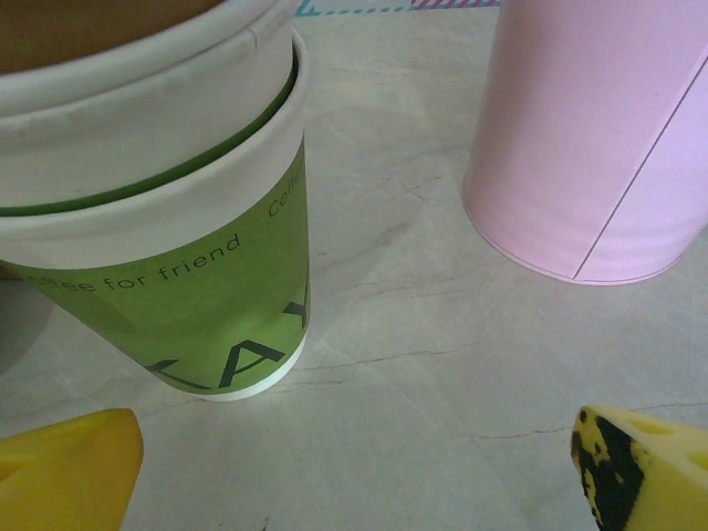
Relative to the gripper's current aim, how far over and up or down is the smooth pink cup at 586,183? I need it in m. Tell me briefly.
0.080 m right and 0.033 m up, then it's aligned.
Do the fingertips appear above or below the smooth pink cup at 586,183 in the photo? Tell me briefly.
In the photo, the fingertips are below the smooth pink cup at 586,183.
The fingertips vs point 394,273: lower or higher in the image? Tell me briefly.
The fingertips are lower in the image.
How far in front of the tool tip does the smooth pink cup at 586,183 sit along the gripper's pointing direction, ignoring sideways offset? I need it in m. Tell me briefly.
Roughly 0.079 m.
